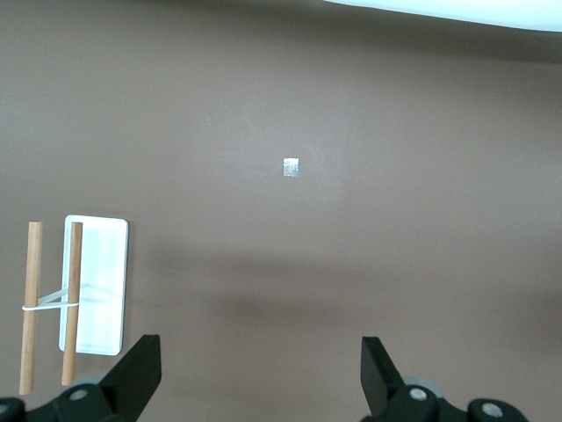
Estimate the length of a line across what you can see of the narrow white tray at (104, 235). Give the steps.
Real span: about 24.0 cm
Opposite edges: (90, 353), (97, 217)
Span in pixels = sqrt((97 - 90)^2 + (353 - 217)^2) = 136 px
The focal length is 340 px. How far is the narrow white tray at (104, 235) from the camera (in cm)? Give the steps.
Distance = focal length * real span / span in pixels = 340 * 24.0 / 136 = 60.0 cm
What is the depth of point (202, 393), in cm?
61.0
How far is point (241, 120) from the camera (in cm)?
58.2
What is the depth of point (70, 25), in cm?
57.4
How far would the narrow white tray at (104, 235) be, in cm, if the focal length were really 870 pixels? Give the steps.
Distance = focal length * real span / span in pixels = 870 * 24.0 / 136 = 153.5 cm
